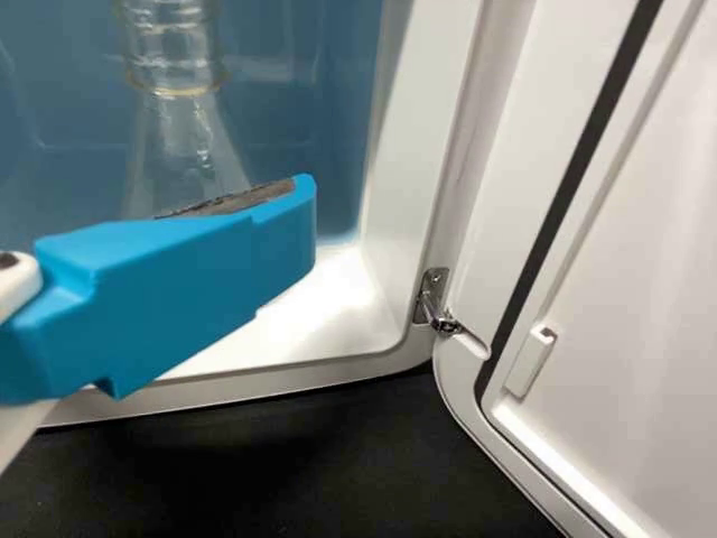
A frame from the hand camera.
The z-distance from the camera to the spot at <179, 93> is 18 cm.
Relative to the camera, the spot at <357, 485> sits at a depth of 21 cm.
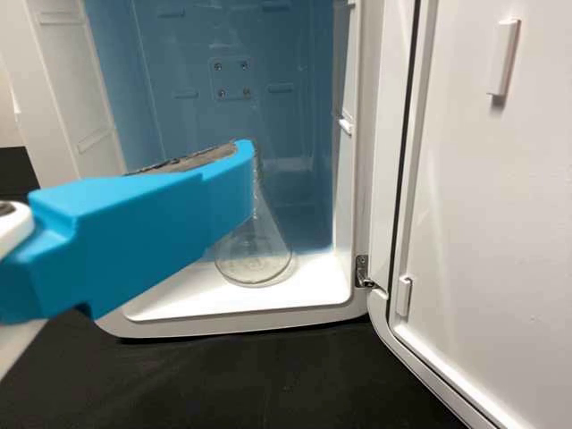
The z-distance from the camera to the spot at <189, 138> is 47 cm.
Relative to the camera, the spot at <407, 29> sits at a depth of 24 cm.
